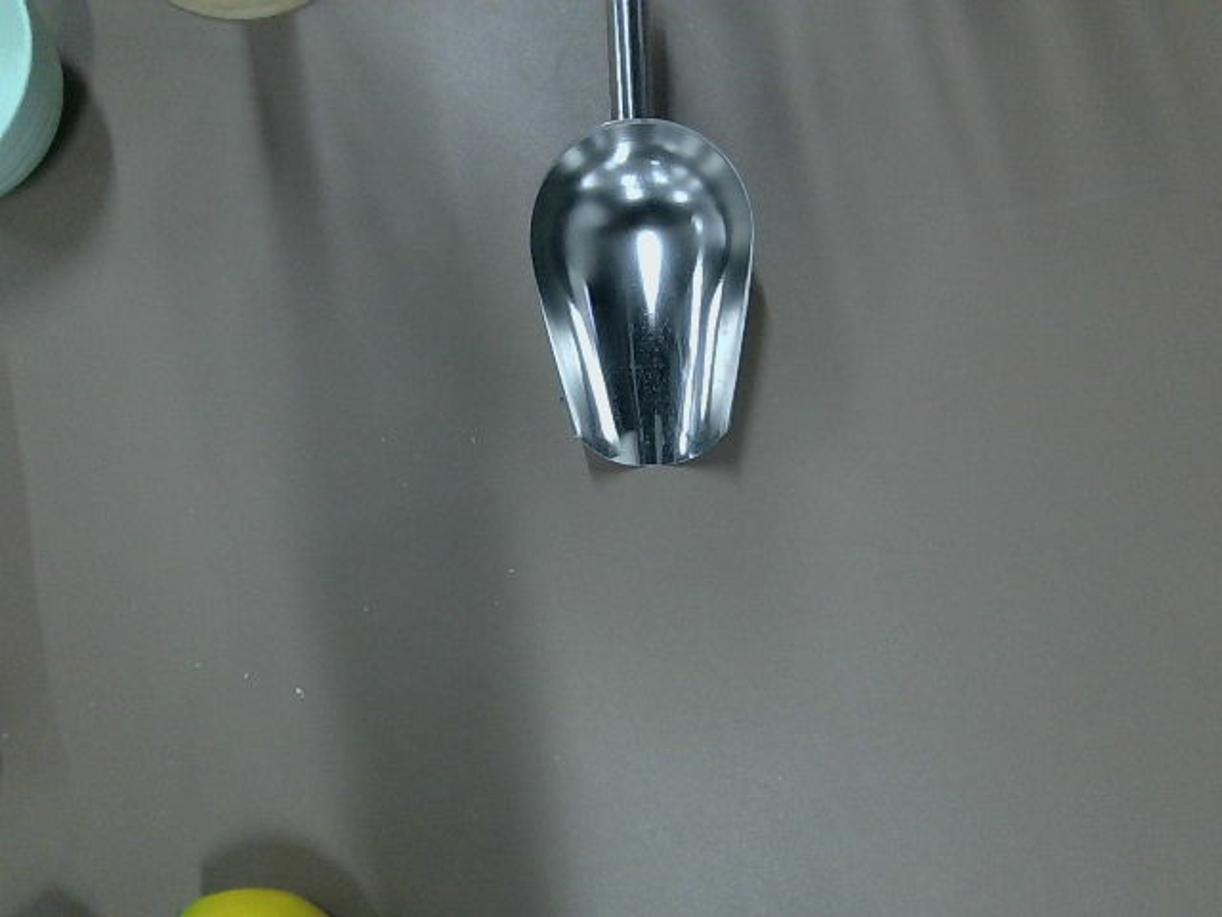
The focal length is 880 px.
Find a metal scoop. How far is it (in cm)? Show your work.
Location: (646, 285)
Endpoints: (529, 233), (753, 233)
Size in the image = 753 - 529 = 224 px
Real size ≈ 9.6 cm
Distance = focal length × real size / size in the image = 880 × 9.6 / 224 = 37.7 cm
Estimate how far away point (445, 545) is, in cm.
41.3
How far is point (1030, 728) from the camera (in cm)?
38.6
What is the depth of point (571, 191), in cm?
37.8
